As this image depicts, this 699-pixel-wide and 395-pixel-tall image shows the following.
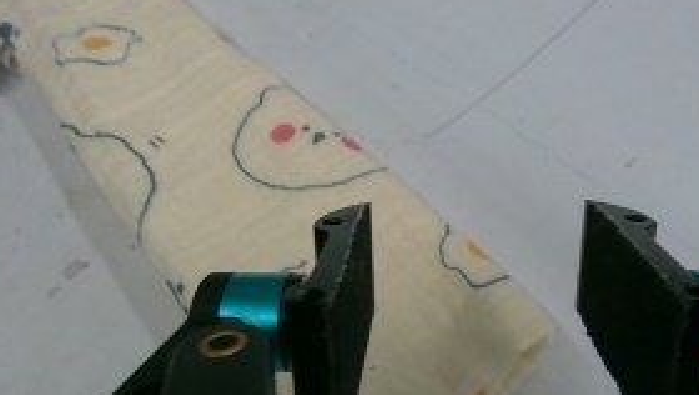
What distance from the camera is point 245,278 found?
3.29 inches

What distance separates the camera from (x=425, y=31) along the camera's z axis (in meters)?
0.216

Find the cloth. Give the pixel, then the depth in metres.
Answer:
(203, 141), 0.182 metres

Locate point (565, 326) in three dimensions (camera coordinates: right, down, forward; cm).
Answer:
(5.8, 3.4, 13.8)

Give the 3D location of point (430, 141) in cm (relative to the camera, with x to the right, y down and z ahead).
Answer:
(2.8, -1.9, 18.5)

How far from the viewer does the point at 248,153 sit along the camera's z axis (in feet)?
0.573

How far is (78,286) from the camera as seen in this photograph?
7.53 inches

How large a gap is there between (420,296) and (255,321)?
6.5 cm

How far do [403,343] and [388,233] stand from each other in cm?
3.2

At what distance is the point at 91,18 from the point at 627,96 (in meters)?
0.209

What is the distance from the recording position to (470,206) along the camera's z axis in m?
0.167

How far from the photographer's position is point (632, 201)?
0.152m

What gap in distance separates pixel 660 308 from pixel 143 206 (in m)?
0.142

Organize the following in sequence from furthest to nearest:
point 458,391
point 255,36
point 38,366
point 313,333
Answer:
point 255,36
point 38,366
point 458,391
point 313,333

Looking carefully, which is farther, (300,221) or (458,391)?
(300,221)

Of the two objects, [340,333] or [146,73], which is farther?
[146,73]

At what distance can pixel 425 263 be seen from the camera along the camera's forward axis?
0.455ft

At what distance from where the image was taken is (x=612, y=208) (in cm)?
9.2
